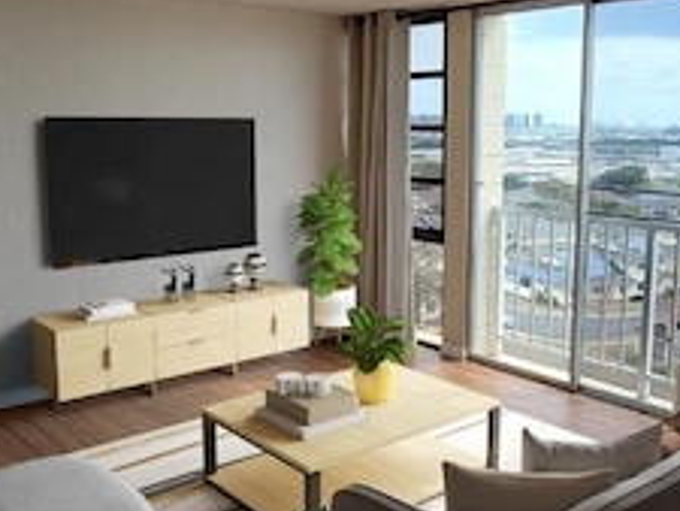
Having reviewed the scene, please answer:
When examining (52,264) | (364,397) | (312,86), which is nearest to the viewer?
(364,397)

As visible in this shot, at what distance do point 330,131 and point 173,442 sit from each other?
99.6 inches

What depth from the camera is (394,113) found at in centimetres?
546

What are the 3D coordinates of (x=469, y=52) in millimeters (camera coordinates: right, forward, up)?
(800, 5016, 1236)

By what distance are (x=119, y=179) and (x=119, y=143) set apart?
205 millimetres

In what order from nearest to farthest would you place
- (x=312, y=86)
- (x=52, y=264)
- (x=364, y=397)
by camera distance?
(x=364, y=397), (x=52, y=264), (x=312, y=86)

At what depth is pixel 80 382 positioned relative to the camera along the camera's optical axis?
14.5 feet

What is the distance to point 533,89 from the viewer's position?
482 cm

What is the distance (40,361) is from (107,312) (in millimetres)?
423

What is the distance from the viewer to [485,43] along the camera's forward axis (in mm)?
5021

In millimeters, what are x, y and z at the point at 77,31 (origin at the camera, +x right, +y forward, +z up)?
(-1408, 4578, 1213)

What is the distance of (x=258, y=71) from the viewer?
5.30 meters

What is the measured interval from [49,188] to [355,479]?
2395 millimetres

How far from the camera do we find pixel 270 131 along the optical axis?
542 cm

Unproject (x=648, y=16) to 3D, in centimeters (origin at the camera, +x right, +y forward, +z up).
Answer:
(159, 417, 123)

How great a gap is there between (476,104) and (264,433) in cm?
266

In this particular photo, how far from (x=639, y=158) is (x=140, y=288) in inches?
115

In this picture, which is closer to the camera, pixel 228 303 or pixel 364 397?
pixel 364 397

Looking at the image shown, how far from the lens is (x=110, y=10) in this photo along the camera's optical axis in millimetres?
4672

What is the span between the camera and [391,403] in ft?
11.6

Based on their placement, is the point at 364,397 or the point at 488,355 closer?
the point at 364,397

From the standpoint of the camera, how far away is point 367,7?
5.23 metres
